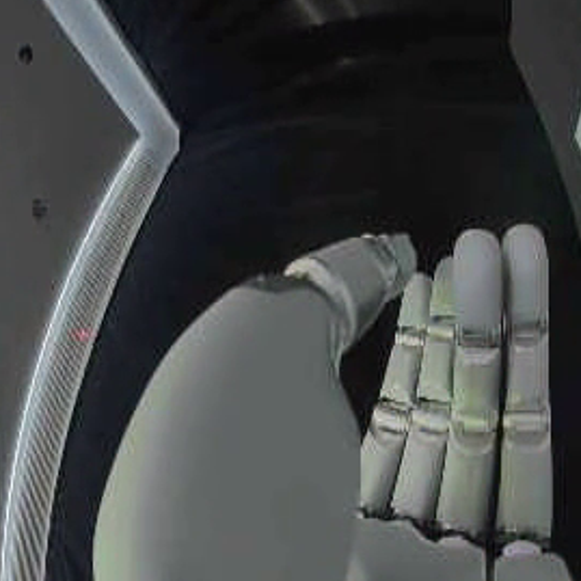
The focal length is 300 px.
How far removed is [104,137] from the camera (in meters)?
1.159

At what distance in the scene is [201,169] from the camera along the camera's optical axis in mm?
1192

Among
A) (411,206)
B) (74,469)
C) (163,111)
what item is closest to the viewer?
(411,206)

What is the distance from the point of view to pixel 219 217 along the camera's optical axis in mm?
1010

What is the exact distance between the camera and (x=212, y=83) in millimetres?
1210

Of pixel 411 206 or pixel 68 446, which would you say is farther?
pixel 68 446

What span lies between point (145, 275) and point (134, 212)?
32.9 cm

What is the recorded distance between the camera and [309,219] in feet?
2.700

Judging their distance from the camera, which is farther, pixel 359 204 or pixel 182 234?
pixel 182 234

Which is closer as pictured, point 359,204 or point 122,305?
point 359,204

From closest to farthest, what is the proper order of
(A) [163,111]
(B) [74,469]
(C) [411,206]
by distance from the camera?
(C) [411,206] → (B) [74,469] → (A) [163,111]

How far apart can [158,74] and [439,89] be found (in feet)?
3.863

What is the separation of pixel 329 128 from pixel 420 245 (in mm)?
484

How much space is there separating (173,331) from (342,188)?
0.614 m

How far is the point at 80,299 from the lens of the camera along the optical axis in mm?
1115

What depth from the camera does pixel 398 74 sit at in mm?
897

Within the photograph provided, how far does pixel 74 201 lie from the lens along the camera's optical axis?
3.608ft

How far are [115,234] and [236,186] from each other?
24.44 inches

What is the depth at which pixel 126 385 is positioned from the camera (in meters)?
0.935

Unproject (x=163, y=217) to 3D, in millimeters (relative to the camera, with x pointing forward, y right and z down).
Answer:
(1195, -535, -255)

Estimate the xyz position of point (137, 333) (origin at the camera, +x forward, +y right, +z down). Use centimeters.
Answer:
(100.1, -55.7, 10.9)

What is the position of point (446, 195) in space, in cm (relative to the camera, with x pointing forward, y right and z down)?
(66.3, 37.7, -20.1)

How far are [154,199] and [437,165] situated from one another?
3.833 feet
